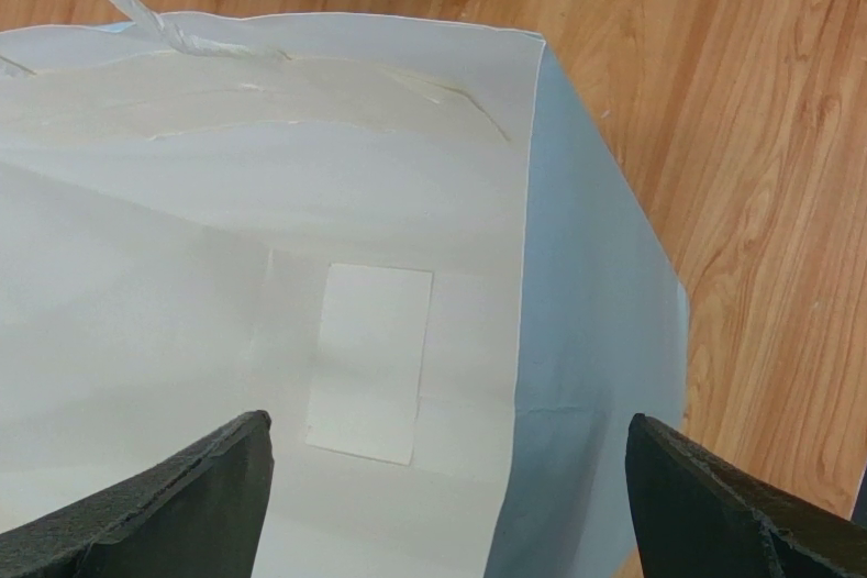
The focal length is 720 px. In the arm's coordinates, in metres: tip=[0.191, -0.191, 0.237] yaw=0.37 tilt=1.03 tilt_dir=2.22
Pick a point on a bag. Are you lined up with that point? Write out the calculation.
Bag: at (464, 334)
Where the gripper would land if lowered vertically: (637, 425)
Error right in the image ≈ -0.090 m
Error up in the image ≈ 0.048 m
Image right, in the arm's axes = (cos(yaw), sin(yaw)) = (cos(0.37), sin(0.37)) = (0.932, 0.362)
Image up, in the arm's axes = (-sin(yaw), cos(yaw)) = (-0.362, 0.932)
Move = error right × image right + error up × image up = -0.090 × (0.932, 0.362) + 0.048 × (-0.362, 0.932) = (-0.101, 0.012) m
Target = tip + move = (0.191, -0.191) + (-0.101, 0.012) = (0.090, -0.179) m
Distance to move = √((-0.101)² + 0.012²) = 0.102 m
Lined up (within 0.02 m)? 0.102 ≥ 0.02, so no
